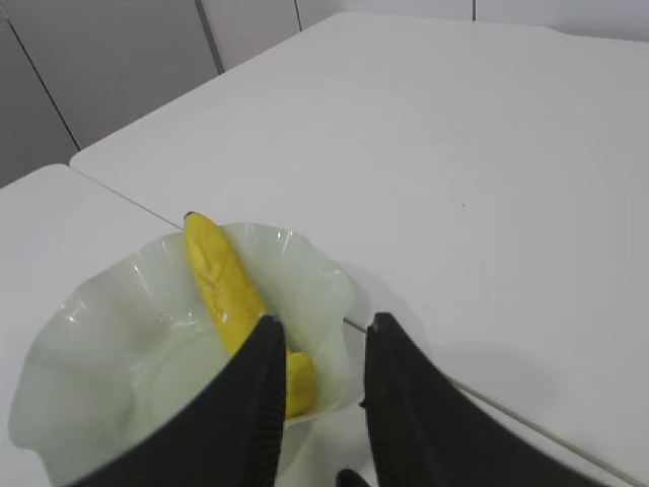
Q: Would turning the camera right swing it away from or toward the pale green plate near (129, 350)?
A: Away from
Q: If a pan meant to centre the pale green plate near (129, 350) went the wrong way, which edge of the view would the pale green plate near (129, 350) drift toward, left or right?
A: Left
